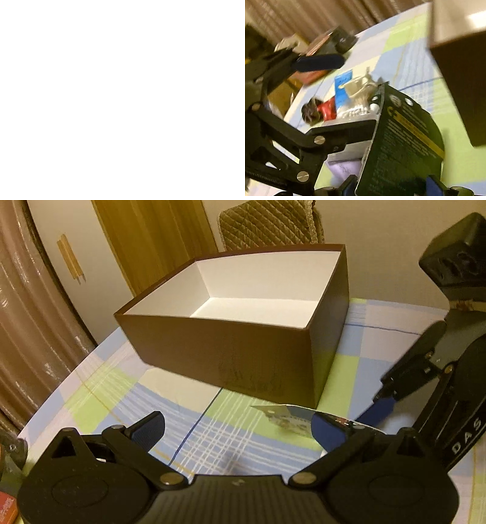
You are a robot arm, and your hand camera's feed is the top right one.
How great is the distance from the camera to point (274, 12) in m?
1.72

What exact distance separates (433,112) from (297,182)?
0.19 metres

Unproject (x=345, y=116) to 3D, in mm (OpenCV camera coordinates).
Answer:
(-32, 29, 312)

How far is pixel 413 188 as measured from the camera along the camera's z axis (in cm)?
12.3

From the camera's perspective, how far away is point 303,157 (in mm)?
116

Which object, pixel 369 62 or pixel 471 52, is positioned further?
pixel 369 62

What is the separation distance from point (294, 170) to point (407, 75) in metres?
0.27

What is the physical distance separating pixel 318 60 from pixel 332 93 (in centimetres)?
27.8

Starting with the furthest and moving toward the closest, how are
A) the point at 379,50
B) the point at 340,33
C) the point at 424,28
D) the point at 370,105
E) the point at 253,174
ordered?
the point at 340,33, the point at 379,50, the point at 424,28, the point at 370,105, the point at 253,174

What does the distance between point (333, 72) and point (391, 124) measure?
0.49 metres

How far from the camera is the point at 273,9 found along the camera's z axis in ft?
5.56

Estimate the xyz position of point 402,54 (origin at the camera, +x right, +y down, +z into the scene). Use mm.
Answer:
(76, -94, 411)

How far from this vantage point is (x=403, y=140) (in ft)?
0.42

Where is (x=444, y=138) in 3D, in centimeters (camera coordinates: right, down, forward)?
(8.7, 4.3, 20.0)

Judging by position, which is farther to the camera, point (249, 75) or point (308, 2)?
point (308, 2)

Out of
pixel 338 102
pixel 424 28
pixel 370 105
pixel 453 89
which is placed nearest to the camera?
pixel 453 89

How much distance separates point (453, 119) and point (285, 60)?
19.9 centimetres

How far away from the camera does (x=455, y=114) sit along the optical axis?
21.5cm

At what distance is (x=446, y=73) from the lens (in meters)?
0.12

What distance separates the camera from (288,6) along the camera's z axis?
5.375ft

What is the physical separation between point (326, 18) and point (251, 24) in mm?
988

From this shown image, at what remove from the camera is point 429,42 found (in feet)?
0.40

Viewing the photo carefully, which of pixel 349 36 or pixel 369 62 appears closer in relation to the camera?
pixel 369 62
